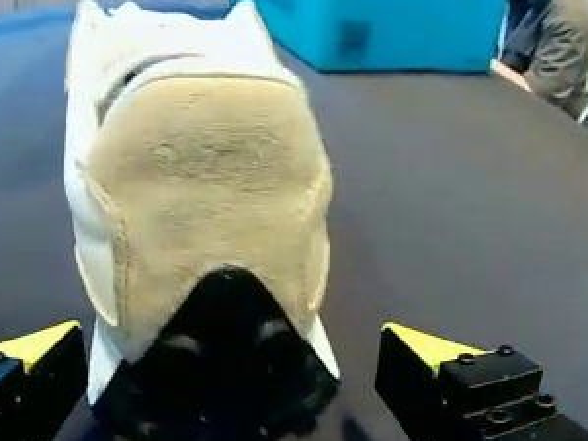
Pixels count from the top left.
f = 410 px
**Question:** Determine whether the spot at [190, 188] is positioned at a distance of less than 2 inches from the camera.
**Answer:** No.

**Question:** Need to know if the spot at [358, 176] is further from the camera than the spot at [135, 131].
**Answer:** Yes.

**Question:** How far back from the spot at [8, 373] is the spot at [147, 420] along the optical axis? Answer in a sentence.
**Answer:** The depth gap between the spot at [8, 373] and the farther spot at [147, 420] is 1.9 inches.

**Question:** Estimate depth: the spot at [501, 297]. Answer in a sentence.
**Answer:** Seen from the camera, the spot at [501, 297] lies at a depth of 8.0 inches.

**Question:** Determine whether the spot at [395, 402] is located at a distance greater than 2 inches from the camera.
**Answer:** Yes.

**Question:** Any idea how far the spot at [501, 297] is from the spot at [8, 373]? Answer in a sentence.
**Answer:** A straight line from the spot at [501, 297] to the spot at [8, 373] would be 8.6 inches long.

